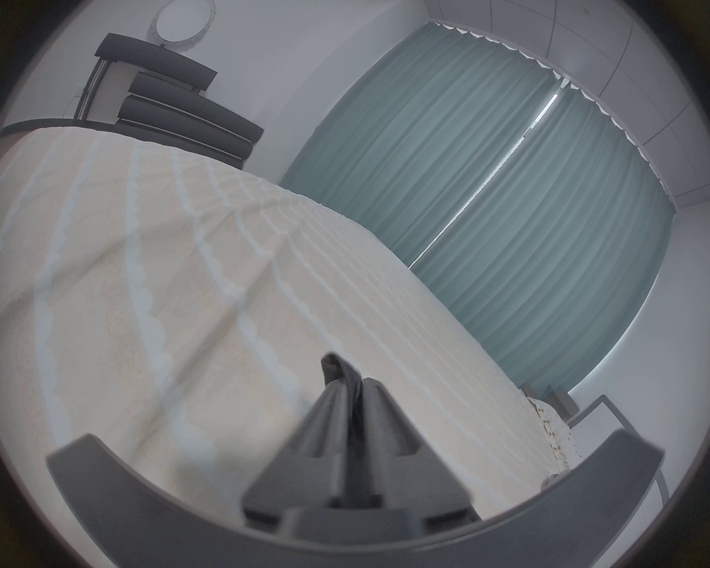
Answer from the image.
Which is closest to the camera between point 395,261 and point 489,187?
Point 395,261.
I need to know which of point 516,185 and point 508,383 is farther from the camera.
Point 516,185.
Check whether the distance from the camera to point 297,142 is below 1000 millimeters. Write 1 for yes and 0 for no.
0
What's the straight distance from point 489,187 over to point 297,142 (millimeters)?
1787 millimeters.
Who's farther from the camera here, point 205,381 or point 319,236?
Point 319,236.
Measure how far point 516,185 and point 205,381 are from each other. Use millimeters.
1702 millimeters.
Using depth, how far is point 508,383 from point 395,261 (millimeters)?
879 millimeters.
